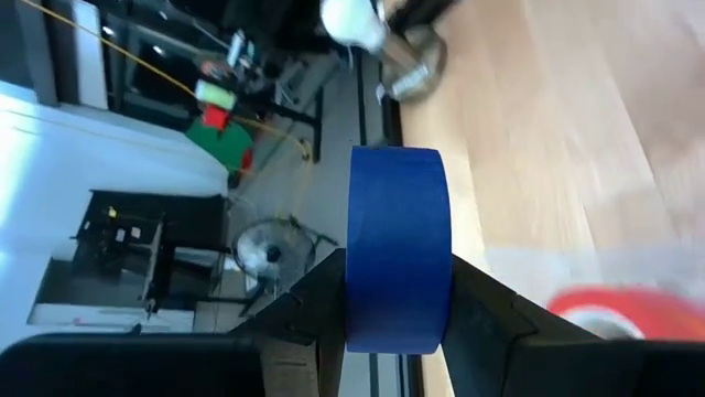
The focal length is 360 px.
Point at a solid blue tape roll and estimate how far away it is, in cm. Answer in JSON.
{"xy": [398, 269], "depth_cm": 8.4}
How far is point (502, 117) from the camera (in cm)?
35.0
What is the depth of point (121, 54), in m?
3.542
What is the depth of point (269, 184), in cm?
382.7
